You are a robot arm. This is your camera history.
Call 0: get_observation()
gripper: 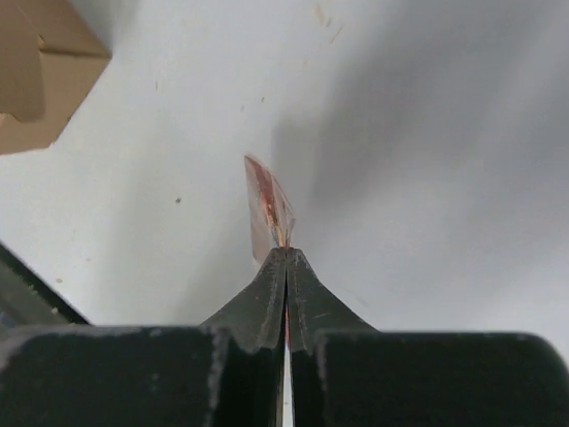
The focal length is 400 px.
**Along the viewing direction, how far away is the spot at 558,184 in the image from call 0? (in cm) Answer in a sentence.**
In camera coordinates, the spot at 558,184 in the image from call 0 has a depth of 18.1 cm.

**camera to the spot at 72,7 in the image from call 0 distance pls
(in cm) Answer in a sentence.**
The spot at 72,7 in the image from call 0 appears at a camera distance of 25.3 cm.

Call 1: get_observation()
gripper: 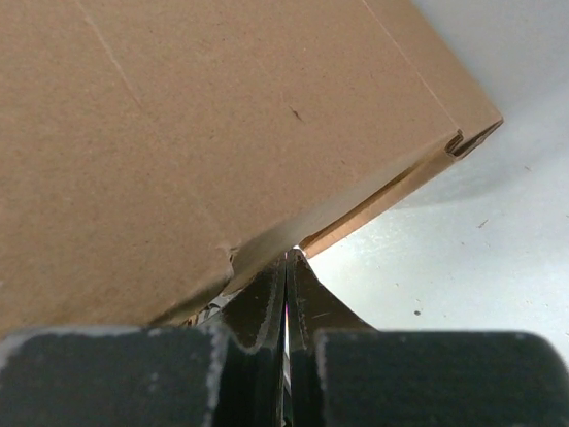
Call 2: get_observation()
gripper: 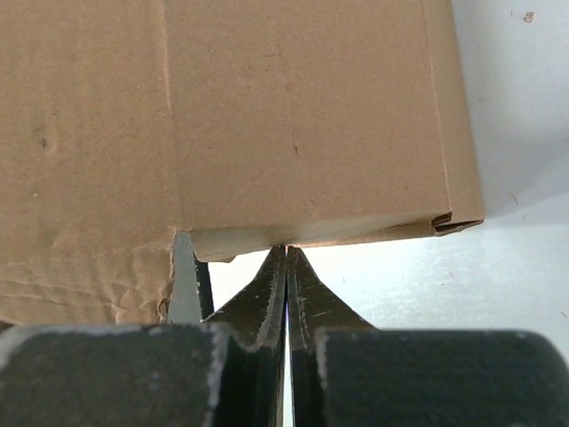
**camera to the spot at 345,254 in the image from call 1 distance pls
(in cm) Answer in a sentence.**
The camera sees the spot at 345,254 in the image from call 1 at a depth of 26.5 cm.

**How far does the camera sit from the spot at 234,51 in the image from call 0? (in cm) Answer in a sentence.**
The estimated depth of the spot at 234,51 in the image from call 0 from the camera is 22.1 cm.

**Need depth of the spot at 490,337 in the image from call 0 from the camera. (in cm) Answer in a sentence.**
Looking through the camera, the spot at 490,337 in the image from call 0 is about 3.3 cm away.

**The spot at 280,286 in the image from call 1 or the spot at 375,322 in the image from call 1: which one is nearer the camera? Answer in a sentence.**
Weighing the spot at 280,286 in the image from call 1 against the spot at 375,322 in the image from call 1 for camera distance, the nearer is the spot at 280,286 in the image from call 1.

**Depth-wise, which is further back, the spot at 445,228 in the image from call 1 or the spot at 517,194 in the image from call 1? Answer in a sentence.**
Of the spot at 445,228 in the image from call 1 and the spot at 517,194 in the image from call 1, the one with the larger depth is the spot at 445,228 in the image from call 1.

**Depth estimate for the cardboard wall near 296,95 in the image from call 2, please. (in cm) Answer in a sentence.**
Judging by eye, the cardboard wall near 296,95 in the image from call 2 is 11.0 cm from the camera.

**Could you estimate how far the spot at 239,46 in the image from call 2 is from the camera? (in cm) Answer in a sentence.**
From the lens, the spot at 239,46 in the image from call 2 is about 10.4 cm away.

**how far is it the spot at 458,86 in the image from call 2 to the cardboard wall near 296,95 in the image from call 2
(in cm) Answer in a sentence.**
In the real scene, the spot at 458,86 in the image from call 2 and the cardboard wall near 296,95 in the image from call 2 are separated by 9.6 cm, point to point.

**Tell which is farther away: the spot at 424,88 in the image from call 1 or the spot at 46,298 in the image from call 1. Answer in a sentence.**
Of the spot at 424,88 in the image from call 1 and the spot at 46,298 in the image from call 1, the one farther from the camera is the spot at 424,88 in the image from call 1.

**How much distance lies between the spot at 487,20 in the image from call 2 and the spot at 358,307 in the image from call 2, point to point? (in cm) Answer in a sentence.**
The vector from the spot at 487,20 in the image from call 2 to the spot at 358,307 in the image from call 2 has a length of 15.8 cm.

